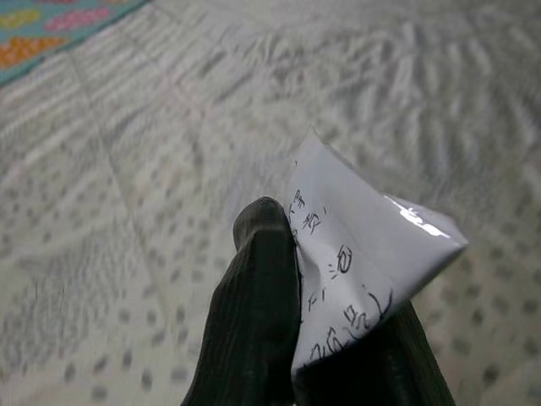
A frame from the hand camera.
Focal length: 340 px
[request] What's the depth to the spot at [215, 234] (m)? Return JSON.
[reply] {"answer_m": 0.237}
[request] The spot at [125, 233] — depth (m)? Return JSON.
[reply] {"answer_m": 0.245}
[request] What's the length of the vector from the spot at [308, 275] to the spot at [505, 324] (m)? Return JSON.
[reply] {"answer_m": 0.167}
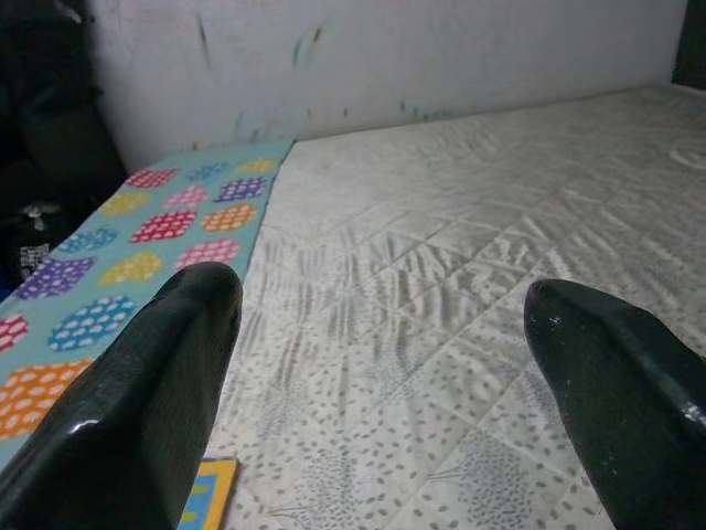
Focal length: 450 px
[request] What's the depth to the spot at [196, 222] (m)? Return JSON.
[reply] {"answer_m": 1.036}
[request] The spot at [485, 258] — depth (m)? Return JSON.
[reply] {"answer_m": 0.729}
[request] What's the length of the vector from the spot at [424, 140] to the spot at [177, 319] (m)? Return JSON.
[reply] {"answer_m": 1.308}
